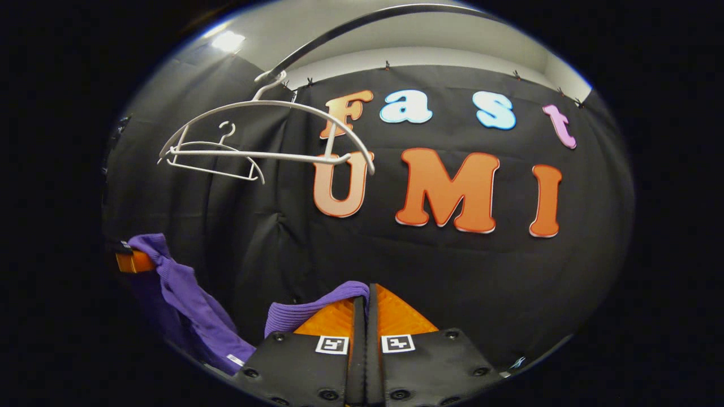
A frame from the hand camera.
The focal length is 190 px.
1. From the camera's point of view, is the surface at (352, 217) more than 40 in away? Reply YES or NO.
NO
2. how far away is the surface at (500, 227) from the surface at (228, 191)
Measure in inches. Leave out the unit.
45.6
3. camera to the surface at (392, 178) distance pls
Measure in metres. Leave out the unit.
0.712
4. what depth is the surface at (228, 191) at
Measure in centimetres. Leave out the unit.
68.6
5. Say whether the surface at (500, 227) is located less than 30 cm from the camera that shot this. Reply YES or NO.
NO
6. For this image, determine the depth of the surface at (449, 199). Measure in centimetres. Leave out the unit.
60.6
